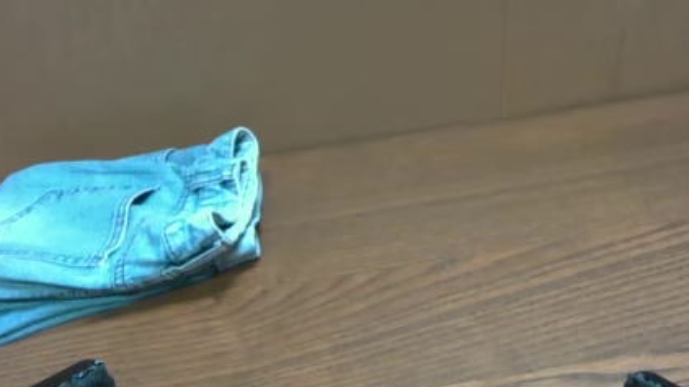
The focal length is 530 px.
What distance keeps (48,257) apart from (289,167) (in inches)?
10.15

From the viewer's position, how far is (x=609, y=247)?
0.39 metres

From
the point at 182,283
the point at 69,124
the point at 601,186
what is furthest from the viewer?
the point at 69,124

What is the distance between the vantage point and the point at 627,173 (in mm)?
480

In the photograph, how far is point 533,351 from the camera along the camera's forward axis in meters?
0.31

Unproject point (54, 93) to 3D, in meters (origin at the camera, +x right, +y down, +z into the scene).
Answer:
(-0.308, -0.106, 0.581)

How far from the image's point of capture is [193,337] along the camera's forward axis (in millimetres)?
369

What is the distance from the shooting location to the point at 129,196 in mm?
473

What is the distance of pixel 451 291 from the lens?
1.216 ft

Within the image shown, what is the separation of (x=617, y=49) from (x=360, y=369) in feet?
1.63

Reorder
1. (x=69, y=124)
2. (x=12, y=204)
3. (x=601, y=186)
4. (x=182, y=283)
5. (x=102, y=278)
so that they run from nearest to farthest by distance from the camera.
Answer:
(x=102, y=278) < (x=182, y=283) < (x=601, y=186) < (x=12, y=204) < (x=69, y=124)

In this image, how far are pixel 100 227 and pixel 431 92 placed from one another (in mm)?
370

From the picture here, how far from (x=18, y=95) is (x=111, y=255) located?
28.8 centimetres

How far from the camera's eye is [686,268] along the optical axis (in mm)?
355

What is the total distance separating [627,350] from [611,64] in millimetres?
415

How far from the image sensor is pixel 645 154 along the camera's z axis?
19.94 inches

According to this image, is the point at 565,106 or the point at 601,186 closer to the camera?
the point at 601,186

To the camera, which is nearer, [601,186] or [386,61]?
[601,186]

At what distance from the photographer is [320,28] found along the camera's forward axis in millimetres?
561

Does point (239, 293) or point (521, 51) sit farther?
point (521, 51)

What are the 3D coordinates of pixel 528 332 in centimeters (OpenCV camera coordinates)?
(11.6, 8.8, 32.7)

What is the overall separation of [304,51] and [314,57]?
0.041 ft

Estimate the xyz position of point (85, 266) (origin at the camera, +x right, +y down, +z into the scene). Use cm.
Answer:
(-19.2, 5.5, 40.2)
